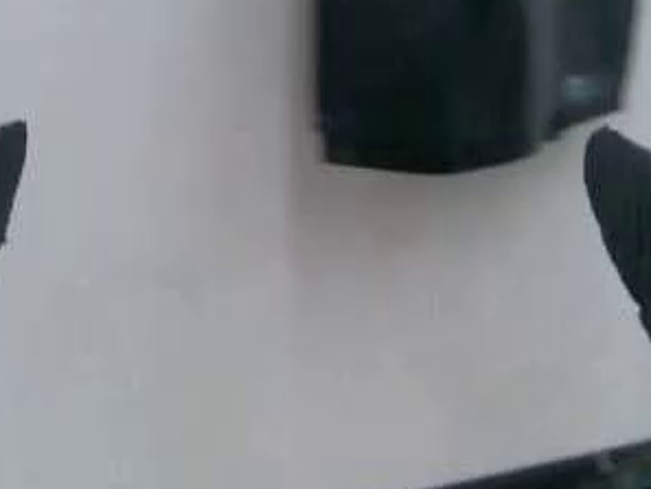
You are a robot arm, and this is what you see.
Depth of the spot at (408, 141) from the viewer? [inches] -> 17.9 in.
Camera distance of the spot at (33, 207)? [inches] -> 18.7 in.
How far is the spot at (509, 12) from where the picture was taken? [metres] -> 0.441 m.
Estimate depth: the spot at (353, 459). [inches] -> 26.4 in.
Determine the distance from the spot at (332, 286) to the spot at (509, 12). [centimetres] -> 22.8 cm.
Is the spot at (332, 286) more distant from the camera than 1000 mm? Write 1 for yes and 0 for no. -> 0
